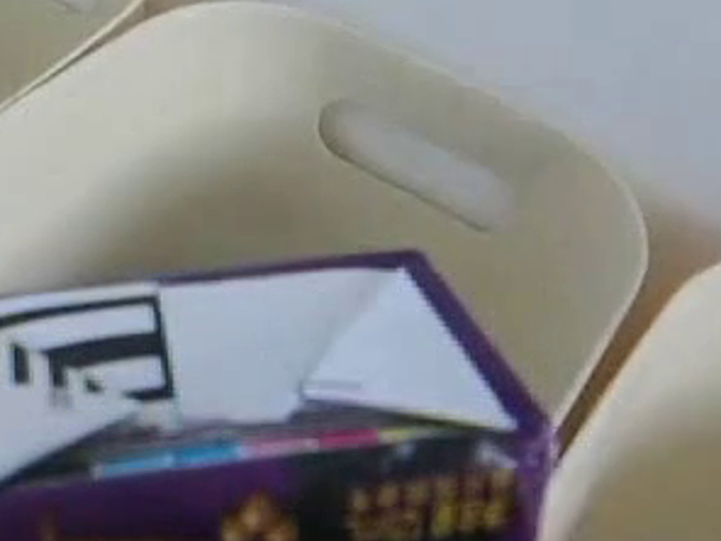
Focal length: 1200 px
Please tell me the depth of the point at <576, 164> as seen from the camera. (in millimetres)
The point at <576, 164> appears at a camera distance of 393 mm.
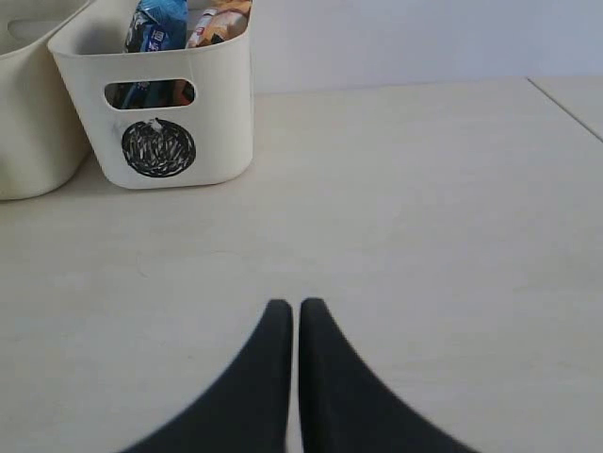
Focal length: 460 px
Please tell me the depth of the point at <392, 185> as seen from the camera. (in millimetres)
The point at <392, 185> appears at a camera distance of 468 mm.
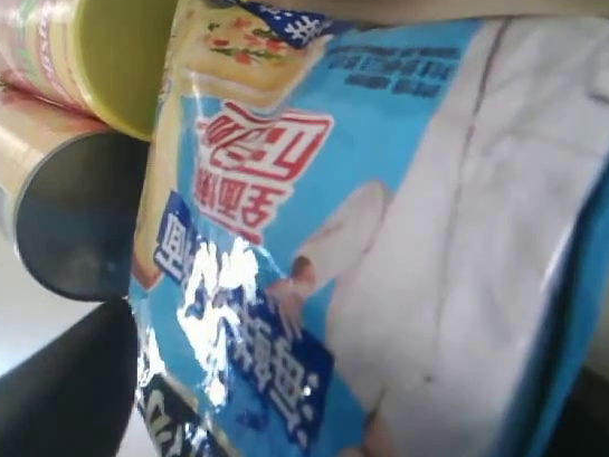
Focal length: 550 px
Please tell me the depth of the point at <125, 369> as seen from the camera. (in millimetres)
The point at <125, 369> appears at a camera distance of 121 mm.
